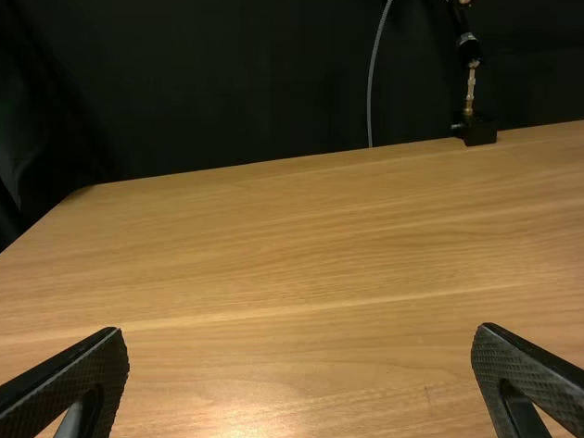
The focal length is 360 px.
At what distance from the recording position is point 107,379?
72mm

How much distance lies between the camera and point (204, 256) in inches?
15.72

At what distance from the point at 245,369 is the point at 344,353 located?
7.4 cm

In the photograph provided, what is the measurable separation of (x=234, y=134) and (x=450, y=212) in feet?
1.379

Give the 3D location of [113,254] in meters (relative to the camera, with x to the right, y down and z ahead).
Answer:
(-0.213, 0.042, 0.432)

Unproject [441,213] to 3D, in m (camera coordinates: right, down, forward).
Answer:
(0.169, -0.006, 0.408)

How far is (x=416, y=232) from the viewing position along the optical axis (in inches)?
15.08

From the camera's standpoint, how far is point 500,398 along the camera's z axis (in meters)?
0.071

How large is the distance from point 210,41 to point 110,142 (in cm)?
26.8

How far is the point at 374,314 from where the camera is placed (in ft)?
0.968

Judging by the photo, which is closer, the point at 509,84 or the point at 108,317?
the point at 108,317

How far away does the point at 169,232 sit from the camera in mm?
457

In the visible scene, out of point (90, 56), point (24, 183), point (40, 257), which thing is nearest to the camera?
point (40, 257)

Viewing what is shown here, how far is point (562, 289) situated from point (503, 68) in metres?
0.470

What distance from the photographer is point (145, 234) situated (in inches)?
18.16

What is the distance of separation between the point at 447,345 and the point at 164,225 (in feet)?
1.183

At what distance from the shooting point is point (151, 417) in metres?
0.244

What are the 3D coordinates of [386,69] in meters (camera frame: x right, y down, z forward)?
(0.162, -0.258, 0.621)

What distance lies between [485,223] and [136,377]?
0.357 metres

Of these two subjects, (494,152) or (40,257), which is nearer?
(40,257)

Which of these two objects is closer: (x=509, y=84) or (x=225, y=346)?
(x=225, y=346)

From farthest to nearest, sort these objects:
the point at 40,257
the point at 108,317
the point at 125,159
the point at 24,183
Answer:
the point at 125,159
the point at 24,183
the point at 40,257
the point at 108,317

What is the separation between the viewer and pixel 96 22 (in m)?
0.577
